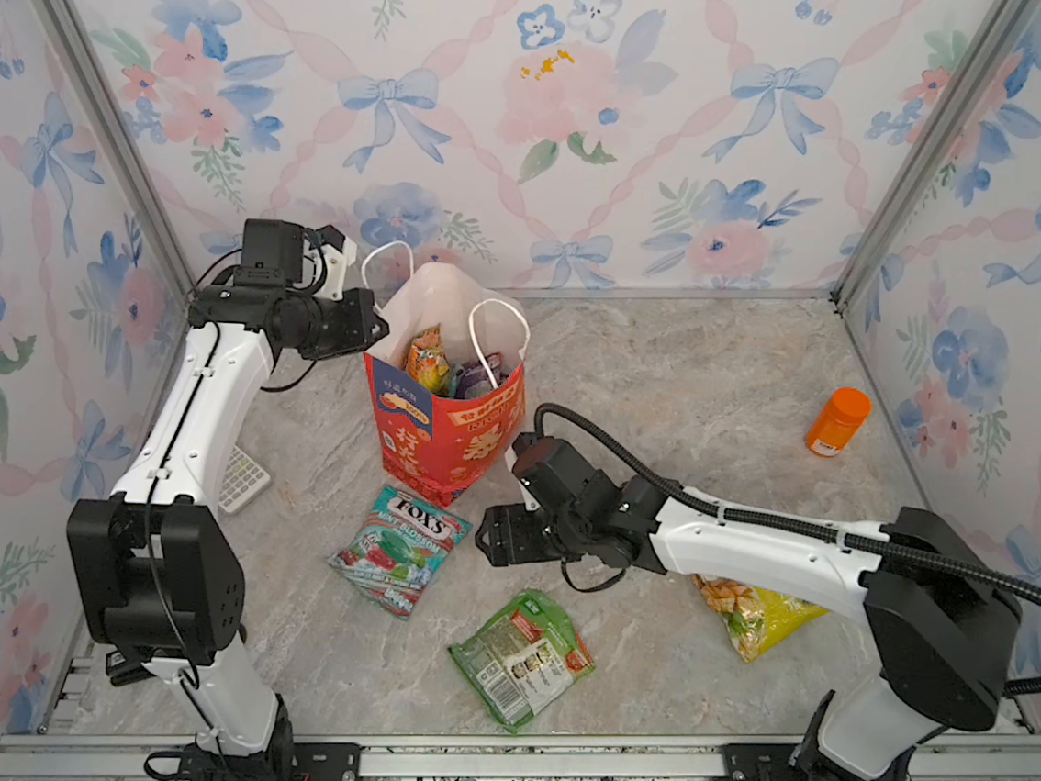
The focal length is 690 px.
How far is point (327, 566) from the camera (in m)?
0.90
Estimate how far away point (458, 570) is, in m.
0.92
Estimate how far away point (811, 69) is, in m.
0.95
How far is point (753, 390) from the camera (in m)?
1.10
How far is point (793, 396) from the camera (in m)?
1.10
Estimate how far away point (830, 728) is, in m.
0.64
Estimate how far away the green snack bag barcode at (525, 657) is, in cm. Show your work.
Actual span ≈ 14.6 cm
Edge pixels: (477, 694), (573, 620)
Span in pixels = √((573 - 477)² + (694 - 620)²) = 121 px
Depth = focal length × actual span / span in pixels = 690 × 14.6 / 121 = 83.3 cm
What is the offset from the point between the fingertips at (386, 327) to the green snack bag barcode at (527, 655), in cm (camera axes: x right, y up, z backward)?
17.5, -39.9, 2.9
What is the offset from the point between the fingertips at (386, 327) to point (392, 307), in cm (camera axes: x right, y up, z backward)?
0.7, 2.5, -0.9
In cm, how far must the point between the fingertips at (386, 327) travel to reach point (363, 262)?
9.6
